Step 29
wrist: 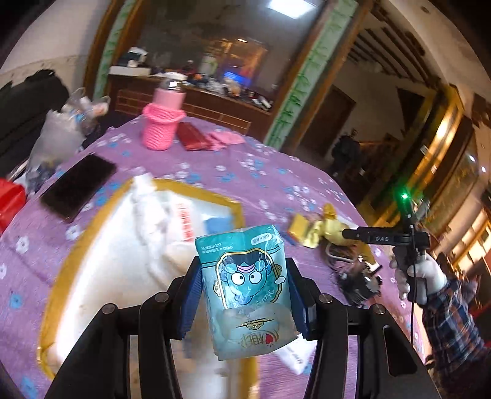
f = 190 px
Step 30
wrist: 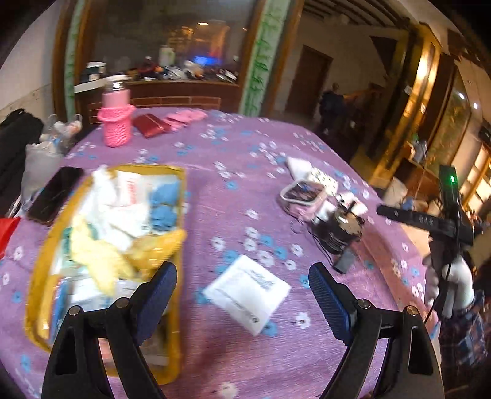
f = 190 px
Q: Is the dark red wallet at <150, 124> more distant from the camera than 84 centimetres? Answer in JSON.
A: {"answer": false}
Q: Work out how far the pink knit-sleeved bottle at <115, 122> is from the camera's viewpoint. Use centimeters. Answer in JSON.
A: {"answer_cm": 34.0}
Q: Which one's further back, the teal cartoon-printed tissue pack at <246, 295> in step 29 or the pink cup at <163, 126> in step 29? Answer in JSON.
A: {"answer": "pink cup"}
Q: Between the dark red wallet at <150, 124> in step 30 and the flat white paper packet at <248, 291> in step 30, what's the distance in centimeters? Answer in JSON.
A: {"answer_cm": 50.6}
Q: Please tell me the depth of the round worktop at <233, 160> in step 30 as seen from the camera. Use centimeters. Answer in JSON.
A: {"answer_cm": 42.3}
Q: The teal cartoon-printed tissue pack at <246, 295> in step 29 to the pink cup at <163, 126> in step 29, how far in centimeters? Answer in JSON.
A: {"answer_cm": 39.5}
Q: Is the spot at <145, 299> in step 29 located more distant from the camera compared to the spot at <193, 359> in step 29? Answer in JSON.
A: {"answer": true}
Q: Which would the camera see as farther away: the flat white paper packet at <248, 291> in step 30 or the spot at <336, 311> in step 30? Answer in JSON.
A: {"answer": "flat white paper packet at <248, 291> in step 30"}
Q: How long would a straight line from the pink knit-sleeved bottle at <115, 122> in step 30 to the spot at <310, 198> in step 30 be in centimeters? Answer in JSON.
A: {"answer_cm": 46.6}
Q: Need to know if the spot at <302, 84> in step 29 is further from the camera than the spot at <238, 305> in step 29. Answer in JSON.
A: {"answer": true}
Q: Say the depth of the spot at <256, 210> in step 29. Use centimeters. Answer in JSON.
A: {"answer_cm": 36.6}
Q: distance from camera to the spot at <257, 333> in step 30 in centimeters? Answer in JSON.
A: {"answer_cm": 17.2}
